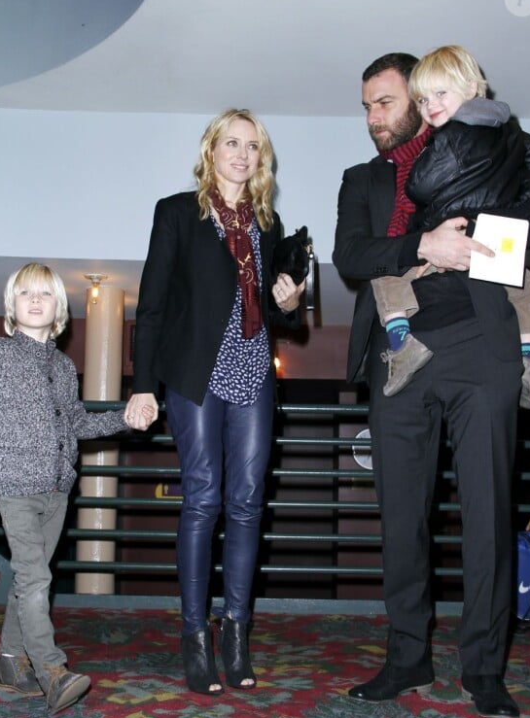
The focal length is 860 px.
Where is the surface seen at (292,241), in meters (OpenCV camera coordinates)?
(0.07, -0.32, 2.36)

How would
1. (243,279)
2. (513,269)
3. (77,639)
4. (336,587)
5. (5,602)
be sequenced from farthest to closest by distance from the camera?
(336,587) > (5,602) > (77,639) > (243,279) > (513,269)

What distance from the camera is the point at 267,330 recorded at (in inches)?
94.0

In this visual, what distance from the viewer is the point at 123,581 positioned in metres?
8.97

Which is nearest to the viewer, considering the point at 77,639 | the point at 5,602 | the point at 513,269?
the point at 513,269

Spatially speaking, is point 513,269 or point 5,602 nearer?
point 513,269

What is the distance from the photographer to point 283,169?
13.2 ft

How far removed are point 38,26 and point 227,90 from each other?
2.85ft

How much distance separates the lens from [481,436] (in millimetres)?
1973

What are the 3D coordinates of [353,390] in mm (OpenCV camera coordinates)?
(830, 292, 8088)

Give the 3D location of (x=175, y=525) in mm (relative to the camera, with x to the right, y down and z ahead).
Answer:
(-912, 1695, 8780)

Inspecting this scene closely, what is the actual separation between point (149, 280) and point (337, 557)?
254 inches

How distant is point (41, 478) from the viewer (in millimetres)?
2198

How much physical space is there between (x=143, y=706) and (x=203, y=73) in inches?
106

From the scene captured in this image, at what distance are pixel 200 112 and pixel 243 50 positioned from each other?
520mm

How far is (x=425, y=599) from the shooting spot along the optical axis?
6.75 feet

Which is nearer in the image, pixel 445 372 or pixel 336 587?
pixel 445 372

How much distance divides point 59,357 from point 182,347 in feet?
1.29

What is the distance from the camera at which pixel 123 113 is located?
13.2 feet

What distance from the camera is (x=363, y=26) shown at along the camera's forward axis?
3399 mm

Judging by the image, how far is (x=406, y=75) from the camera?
2.39 meters

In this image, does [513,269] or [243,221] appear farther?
[243,221]

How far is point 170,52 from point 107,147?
0.61 meters
